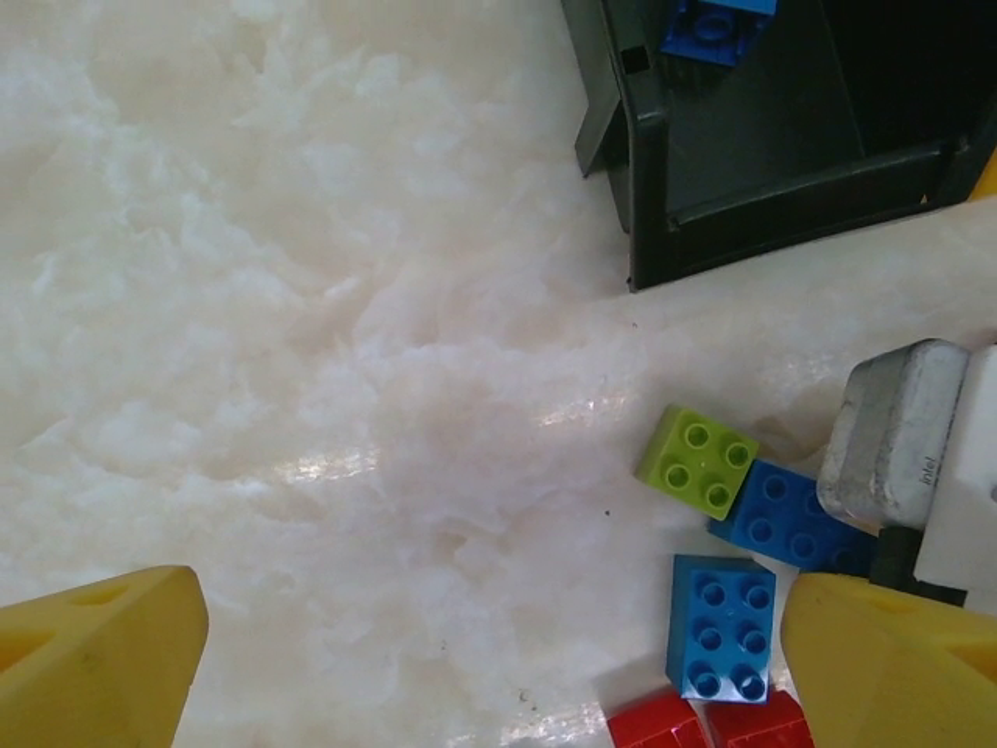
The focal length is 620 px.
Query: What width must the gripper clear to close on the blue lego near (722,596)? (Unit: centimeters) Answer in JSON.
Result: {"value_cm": 3.5}
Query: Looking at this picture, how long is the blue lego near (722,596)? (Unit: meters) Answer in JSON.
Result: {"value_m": 0.049}
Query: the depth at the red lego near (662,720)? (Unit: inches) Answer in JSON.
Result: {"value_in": 8.7}
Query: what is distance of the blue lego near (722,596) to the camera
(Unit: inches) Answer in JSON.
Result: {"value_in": 8.6}
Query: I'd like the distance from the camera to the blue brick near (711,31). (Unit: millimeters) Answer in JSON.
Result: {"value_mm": 224}
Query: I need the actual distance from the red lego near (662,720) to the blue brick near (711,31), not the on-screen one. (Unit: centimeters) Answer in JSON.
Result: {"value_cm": 25.3}
